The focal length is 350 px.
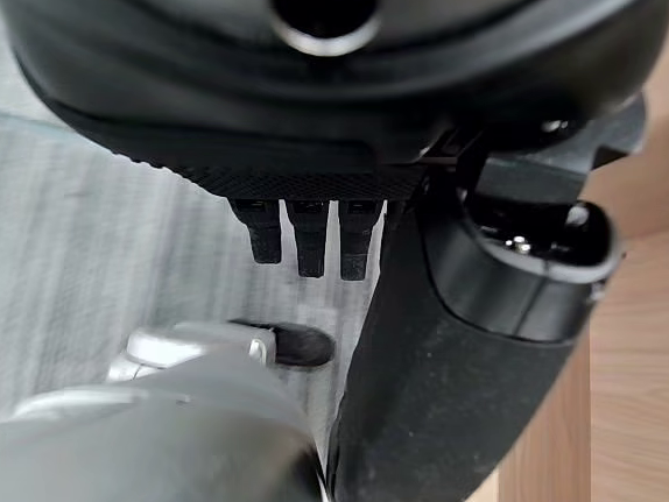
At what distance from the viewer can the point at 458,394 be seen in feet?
0.197

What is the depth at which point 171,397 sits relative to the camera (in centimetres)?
14.7

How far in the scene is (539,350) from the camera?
0.175 feet

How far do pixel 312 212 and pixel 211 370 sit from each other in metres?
0.129

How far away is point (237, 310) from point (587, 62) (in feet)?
1.899

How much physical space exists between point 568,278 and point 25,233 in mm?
668

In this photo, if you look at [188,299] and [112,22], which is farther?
[188,299]

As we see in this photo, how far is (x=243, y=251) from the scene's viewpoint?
599 millimetres

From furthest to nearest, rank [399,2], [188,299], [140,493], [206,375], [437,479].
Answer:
[188,299] → [206,375] → [140,493] → [437,479] → [399,2]

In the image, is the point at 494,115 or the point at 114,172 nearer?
the point at 494,115

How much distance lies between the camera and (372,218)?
5.23 inches

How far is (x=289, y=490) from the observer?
0.365ft

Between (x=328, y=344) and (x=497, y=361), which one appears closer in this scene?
(x=497, y=361)

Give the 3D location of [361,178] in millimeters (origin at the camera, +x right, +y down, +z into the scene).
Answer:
(7, -17, 84)

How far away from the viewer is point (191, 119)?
52 mm

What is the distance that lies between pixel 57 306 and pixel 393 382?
60.7 centimetres

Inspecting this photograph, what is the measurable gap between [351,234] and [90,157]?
0.576 meters

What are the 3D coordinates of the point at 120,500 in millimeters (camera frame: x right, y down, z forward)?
(-56, 65, 93)

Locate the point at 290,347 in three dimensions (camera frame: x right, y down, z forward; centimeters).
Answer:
(-7.0, 15.8, 58.0)

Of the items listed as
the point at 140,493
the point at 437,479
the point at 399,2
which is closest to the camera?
the point at 399,2

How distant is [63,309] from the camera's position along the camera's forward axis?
0.517m

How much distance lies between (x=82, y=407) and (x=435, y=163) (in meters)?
0.154

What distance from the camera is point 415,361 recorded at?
0.060 m
